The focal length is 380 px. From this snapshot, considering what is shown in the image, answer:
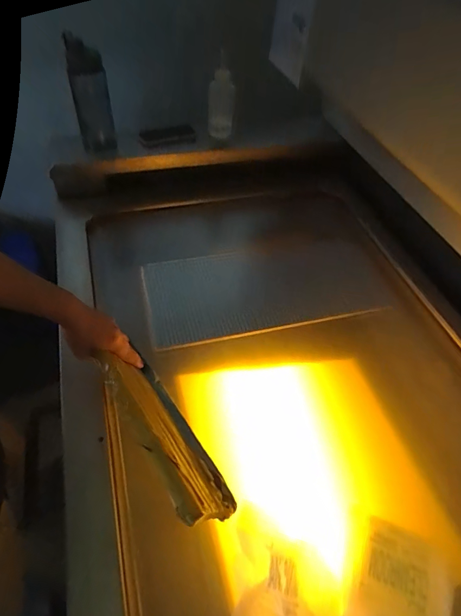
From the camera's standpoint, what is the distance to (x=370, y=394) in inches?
37.10

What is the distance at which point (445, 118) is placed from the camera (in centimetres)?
60.8

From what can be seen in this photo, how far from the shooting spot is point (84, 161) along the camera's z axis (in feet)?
3.390

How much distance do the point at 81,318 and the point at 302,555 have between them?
1.818ft

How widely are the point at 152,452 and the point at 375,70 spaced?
650 mm

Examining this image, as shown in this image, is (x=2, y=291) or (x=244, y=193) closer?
(x=2, y=291)

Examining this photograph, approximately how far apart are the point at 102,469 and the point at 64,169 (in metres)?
0.770

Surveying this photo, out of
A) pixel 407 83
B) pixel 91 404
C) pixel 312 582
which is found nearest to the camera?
pixel 407 83

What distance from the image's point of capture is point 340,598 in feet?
2.051

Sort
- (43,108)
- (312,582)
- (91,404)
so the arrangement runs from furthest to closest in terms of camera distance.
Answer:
(43,108) > (91,404) > (312,582)

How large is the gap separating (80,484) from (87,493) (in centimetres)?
2.4

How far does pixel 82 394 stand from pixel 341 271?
709mm

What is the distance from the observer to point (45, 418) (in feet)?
2.179

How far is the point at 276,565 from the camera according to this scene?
2.098 ft

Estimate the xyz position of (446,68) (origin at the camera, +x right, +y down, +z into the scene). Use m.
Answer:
(0.264, -0.292, 0.464)

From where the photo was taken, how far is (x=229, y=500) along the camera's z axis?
581mm

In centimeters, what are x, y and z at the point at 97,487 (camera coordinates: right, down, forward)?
(-27.6, 37.3, 79.2)

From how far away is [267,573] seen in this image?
2.129 feet

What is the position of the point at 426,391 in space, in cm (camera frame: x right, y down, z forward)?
(44.8, 19.2, 87.2)

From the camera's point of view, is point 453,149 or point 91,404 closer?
point 453,149

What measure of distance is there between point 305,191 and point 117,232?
56.2cm

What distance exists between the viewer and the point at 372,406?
0.934m

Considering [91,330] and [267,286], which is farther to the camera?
[267,286]
